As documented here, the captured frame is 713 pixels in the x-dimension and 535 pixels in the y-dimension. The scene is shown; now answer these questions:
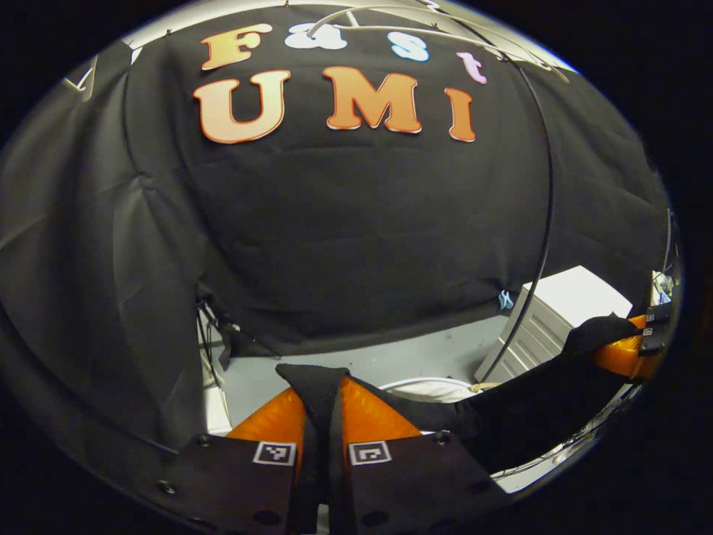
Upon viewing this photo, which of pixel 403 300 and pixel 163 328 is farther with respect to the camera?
pixel 403 300

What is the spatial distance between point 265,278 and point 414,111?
2.790 ft

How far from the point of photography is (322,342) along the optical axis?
1.040 m

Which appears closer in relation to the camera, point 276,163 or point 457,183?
point 276,163

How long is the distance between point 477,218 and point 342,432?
953 mm

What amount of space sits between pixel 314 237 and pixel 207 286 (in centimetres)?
47.2

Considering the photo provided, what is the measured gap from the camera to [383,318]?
3.435 feet

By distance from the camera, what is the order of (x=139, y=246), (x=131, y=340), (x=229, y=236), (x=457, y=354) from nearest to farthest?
1. (x=131, y=340)
2. (x=139, y=246)
3. (x=229, y=236)
4. (x=457, y=354)

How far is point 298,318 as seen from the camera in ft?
3.111

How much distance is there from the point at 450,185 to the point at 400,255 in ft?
1.152

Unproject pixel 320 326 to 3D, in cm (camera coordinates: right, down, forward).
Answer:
(-15.2, 29.1, 99.2)

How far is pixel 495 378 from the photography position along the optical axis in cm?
64.3

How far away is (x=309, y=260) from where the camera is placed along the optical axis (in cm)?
81.3

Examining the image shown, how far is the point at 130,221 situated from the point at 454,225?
3.702 feet

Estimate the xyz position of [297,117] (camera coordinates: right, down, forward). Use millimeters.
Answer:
(-153, -503, 550)

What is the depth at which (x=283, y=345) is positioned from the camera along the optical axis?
997mm

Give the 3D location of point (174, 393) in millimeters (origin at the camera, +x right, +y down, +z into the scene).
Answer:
(-603, 498, 521)

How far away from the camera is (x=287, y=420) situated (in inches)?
3.26

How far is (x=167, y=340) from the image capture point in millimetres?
575

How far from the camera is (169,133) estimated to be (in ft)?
1.539

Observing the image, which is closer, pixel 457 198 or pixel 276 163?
pixel 276 163

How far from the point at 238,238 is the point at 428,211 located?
2.190 feet

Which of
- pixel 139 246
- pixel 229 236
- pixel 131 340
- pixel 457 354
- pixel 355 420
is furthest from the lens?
pixel 457 354
